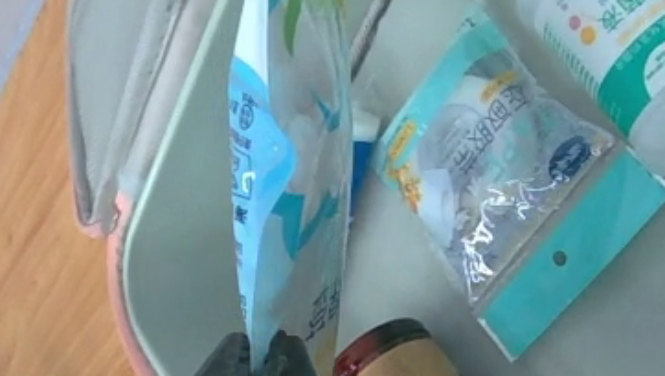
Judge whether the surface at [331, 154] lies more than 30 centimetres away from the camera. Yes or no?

No

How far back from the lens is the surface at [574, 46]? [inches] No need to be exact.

9 inches

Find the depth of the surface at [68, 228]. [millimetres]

509 millimetres

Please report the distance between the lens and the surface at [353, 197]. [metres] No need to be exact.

0.32 metres

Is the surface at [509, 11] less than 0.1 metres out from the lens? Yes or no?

No

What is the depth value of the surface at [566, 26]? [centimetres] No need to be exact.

22 centimetres

